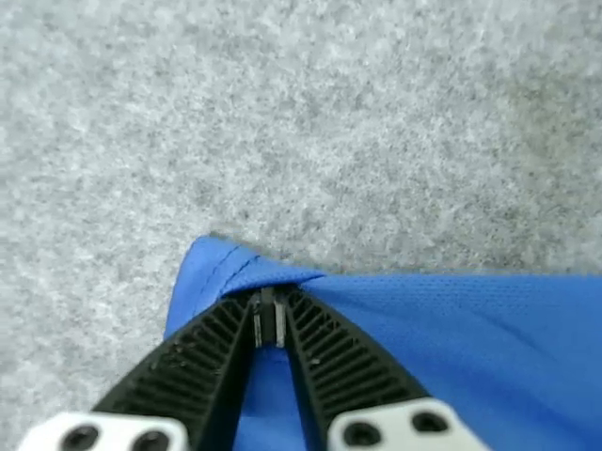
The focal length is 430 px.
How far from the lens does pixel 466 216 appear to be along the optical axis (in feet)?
0.400

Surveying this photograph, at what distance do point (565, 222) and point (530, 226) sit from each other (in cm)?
1.0

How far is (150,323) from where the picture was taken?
0.408 feet

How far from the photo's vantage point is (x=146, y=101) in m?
0.119

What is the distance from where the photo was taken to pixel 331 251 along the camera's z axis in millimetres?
122

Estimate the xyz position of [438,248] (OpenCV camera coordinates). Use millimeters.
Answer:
(43, 8, 123)

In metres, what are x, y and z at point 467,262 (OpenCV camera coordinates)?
(0.051, 0.012, 0.123)

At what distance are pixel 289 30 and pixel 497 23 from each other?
2.25 inches

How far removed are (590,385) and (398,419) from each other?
0.267 feet

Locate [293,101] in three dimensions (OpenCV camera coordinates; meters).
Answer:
(0.001, -0.033, 0.119)

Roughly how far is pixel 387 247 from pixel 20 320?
10.8 centimetres

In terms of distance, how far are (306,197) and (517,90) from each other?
0.066 metres

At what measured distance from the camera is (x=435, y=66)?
0.389 ft

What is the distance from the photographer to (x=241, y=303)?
11.3 cm

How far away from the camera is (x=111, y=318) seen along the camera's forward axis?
0.124 metres

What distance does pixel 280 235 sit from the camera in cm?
12.2

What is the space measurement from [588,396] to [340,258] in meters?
0.077

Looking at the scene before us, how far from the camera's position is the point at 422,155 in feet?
0.395
